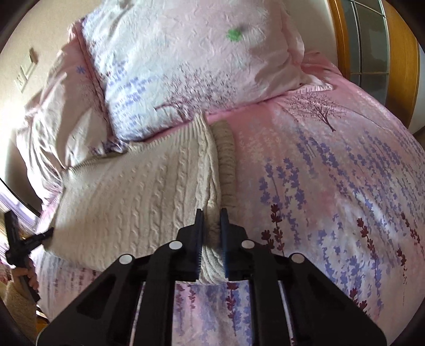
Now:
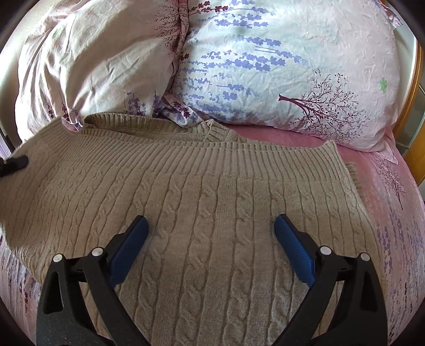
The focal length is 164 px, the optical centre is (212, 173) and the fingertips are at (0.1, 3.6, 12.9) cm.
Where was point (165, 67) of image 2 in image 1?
[100, 123]
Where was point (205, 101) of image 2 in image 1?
[125, 133]
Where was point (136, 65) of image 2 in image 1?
[85, 130]
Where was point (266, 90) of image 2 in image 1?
[146, 110]
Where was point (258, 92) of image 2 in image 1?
[143, 113]
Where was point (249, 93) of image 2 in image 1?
[140, 117]
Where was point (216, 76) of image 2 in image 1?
[122, 116]
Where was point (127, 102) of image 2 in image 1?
[90, 152]
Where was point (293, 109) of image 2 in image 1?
[167, 110]
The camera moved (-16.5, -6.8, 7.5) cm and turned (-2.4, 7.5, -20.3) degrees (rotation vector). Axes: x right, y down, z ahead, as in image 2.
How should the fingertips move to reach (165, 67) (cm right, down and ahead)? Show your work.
In image 1: (100, 123)
Lens distortion: too large to triangulate
Depth ≈ 17.2 cm
Right of the camera ≈ -6.0 cm
Down from the camera ≈ -13.7 cm
From the fingertips = (right, down, depth) − fingertips = (-6.0, -13.7, 17.2) − (0.1, 3.6, 12.9) = (-6.1, -17.3, 4.3) cm
Between the fingers? no
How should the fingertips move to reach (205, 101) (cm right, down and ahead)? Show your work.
In image 1: (125, 133)
Lens distortion: too large to triangulate
Depth ≈ 19.1 cm
Right of the camera ≈ -0.8 cm
Down from the camera ≈ -9.1 cm
From the fingertips = (right, down, depth) − fingertips = (-0.8, -9.1, 19.1) − (0.1, 3.6, 12.9) = (-0.9, -12.7, 6.2) cm
Between the fingers? no
